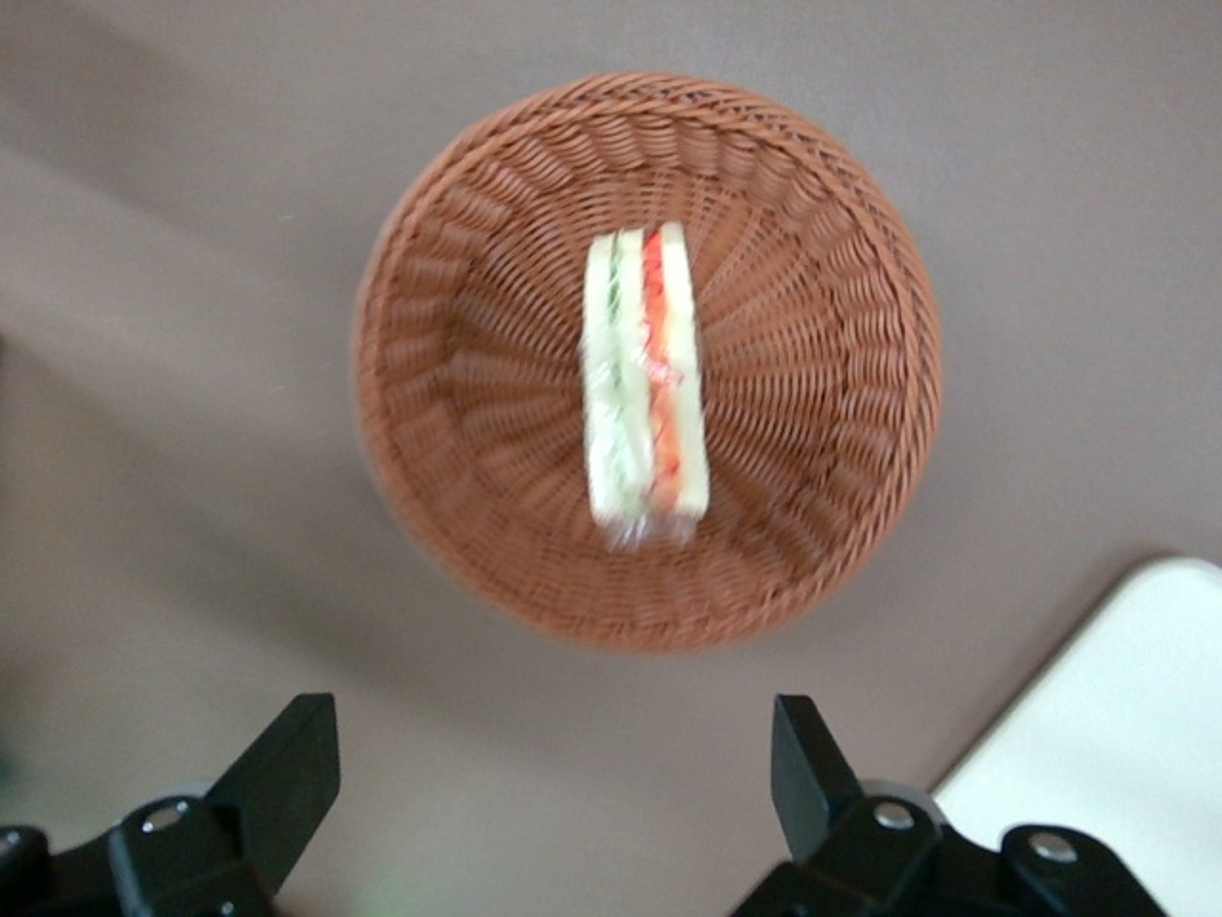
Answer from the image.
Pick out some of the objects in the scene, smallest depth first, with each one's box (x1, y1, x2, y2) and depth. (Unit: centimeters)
wrapped sandwich: [582, 224, 708, 546]; 32.0 cm
brown wicker basket: [355, 73, 939, 651]; 39.5 cm
white board: [936, 560, 1222, 917]; 46.4 cm

